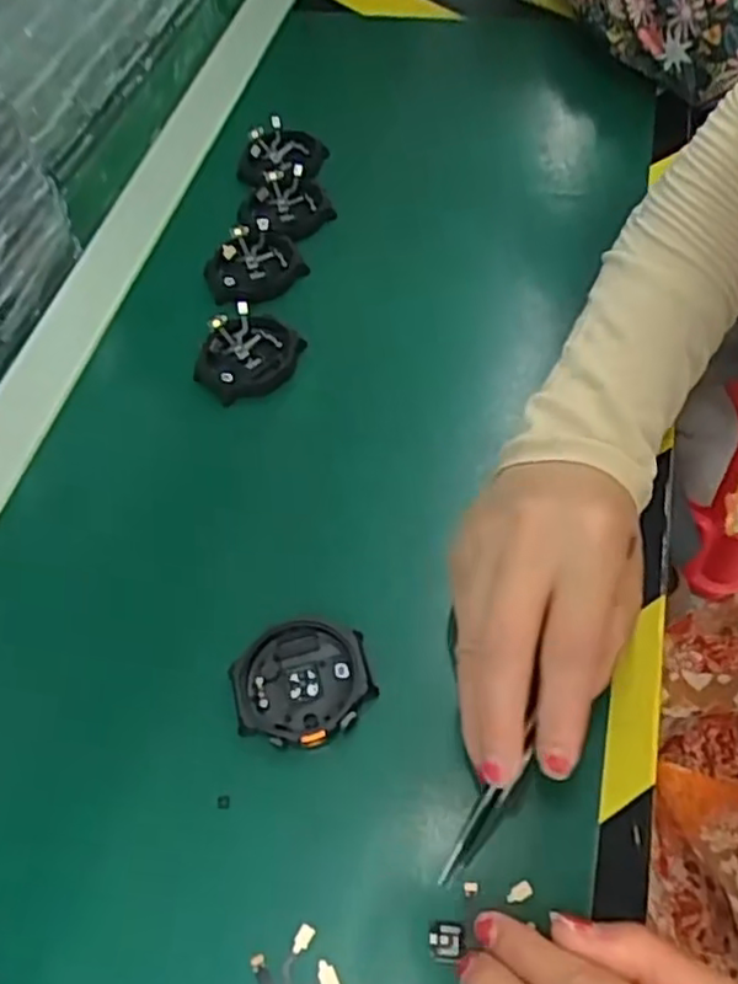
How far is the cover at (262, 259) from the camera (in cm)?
42.9
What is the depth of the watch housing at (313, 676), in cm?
30.4
